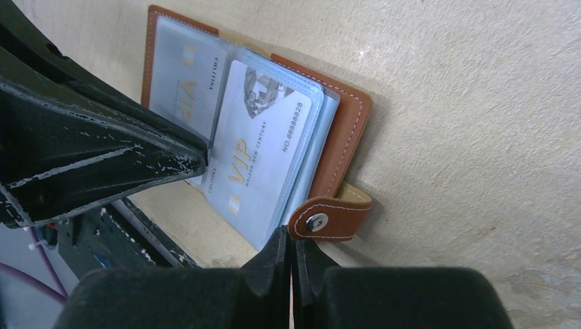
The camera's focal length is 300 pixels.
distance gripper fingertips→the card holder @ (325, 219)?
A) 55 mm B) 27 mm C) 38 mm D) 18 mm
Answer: C
